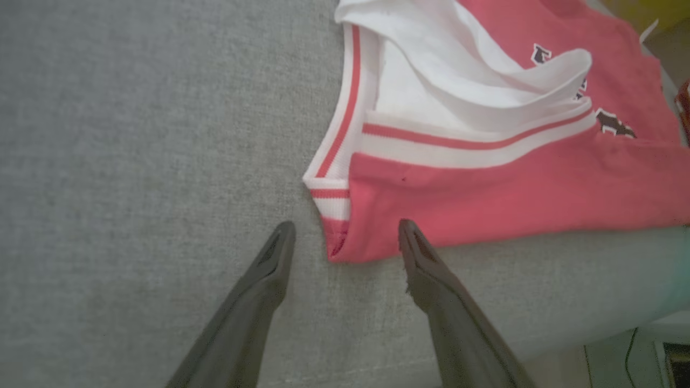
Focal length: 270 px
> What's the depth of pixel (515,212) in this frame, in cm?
I'd say 13.5 cm.
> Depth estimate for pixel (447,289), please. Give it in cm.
The camera is 7.1 cm from pixel (447,289).
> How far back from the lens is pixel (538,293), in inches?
It's roughly 6.2 in from the lens.
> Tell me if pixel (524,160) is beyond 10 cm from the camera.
yes
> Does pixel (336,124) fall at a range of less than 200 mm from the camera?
yes
